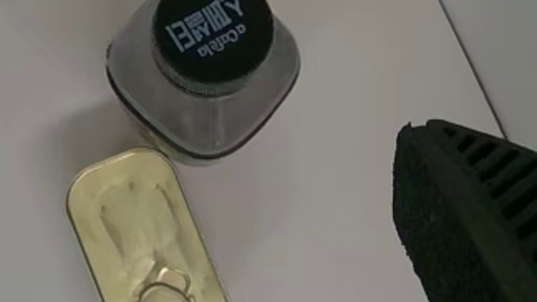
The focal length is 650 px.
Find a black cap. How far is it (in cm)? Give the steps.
Position in the image: (212, 24)
Edge pixels: (153, 32), (272, 32)
Size in the image = 272 − 153 = 119 px
Real size ≈ 3.8 cm
Depth = focal length × real size ÷ size in the image = 650 × 3.8 ÷ 119 = 20.8 cm
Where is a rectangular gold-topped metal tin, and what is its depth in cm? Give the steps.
Position in the image: (158, 282)
Edge pixels: (95, 279), (199, 237)
Size in the image = √((199 − 95)² + (279 − 237)²) = 112 px
Real size ≈ 5.3 cm
Depth = focal length × real size ÷ size in the image = 650 × 5.3 ÷ 112 = 30.8 cm
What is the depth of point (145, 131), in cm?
27.1
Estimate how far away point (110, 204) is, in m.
0.309
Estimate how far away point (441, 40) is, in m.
0.388
